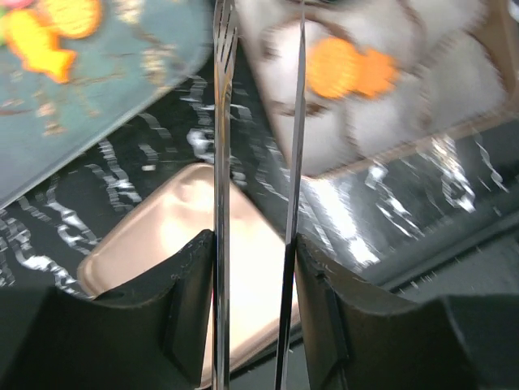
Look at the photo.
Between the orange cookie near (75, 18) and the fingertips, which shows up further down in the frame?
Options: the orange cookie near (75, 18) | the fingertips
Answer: the fingertips
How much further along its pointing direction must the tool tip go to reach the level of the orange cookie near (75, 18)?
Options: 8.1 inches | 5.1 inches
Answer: 8.1 inches
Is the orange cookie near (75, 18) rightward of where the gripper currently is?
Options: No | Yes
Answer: No
